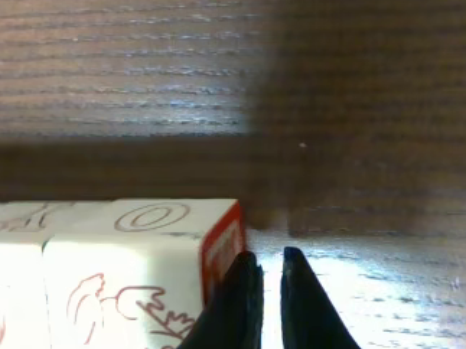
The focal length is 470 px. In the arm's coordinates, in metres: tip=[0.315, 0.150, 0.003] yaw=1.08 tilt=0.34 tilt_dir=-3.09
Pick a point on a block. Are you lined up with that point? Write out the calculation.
Block: at (139, 261)
Spot straight below the gripper: (268, 260)
Error right in the image ≈ -0.017 m
Error up in the image ≈ 0.011 m
Image right, in the arm's axes = (cos(yaw), sin(yaw)) = (cos(1.08), sin(1.08)) = (0.471, 0.882)
Image up, in the arm's axes = (-sin(yaw), cos(yaw)) = (-0.882, 0.471)
Move = error right × image right + error up × image up = -0.017 × (0.471, 0.882) + 0.011 × (-0.882, 0.471) = (-0.018, -0.010) m
Target = tip + move = (0.315, 0.150) + (-0.018, -0.010) = (0.297, 0.140) m
Distance to move = √((-0.018)² + (-0.010)²) = 0.021 m
Lined up (within 0.02 m)? 0.021 ≥ 0.02, so no
